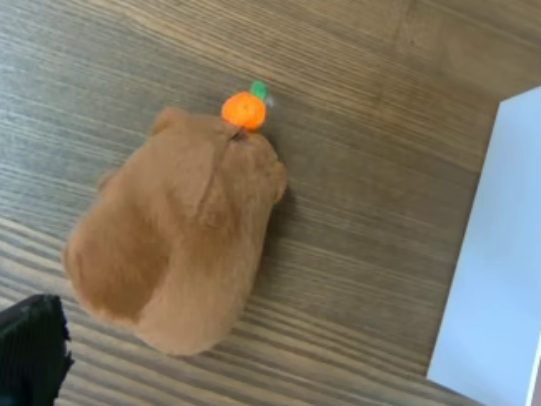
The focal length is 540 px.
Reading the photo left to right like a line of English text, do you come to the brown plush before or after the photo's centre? Before.
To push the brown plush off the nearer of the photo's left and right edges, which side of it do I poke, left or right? Right.
